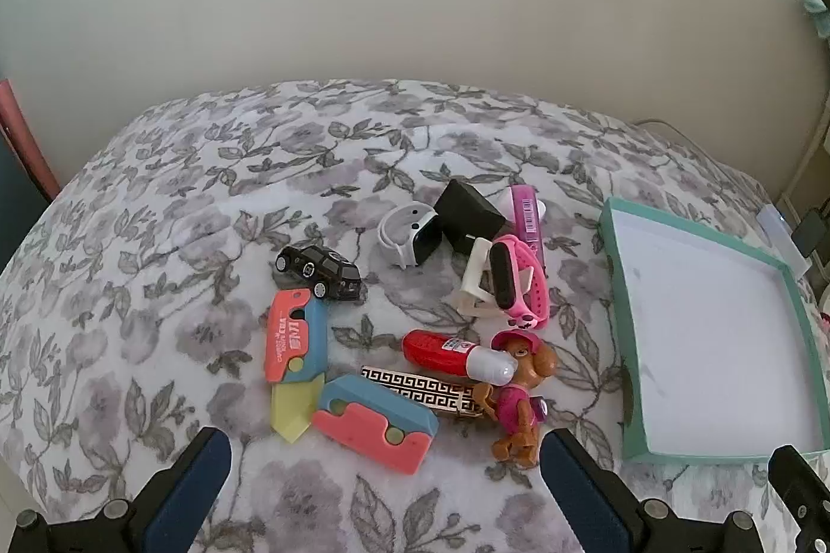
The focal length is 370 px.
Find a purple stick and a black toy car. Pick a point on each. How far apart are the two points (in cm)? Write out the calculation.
Purple stick: at (528, 221), depth ≈ 26.2 cm
Black toy car: at (318, 270), depth ≈ 26.0 cm
Difference across the image ≈ 16.6 cm
Depth difference = 26.2 - 26.0 = 0.2 cm
Straight-line distance = sqrt(difference across the image^2 + depth difference^2) = sqrt(16.6^2 + 0.2^2) = 16.6 cm
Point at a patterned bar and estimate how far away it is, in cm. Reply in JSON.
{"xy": [421, 394], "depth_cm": 22.3}
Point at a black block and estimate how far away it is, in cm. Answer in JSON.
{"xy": [468, 210], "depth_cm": 26.6}
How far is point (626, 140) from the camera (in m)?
0.387
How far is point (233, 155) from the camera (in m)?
0.416
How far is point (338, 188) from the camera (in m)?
0.350
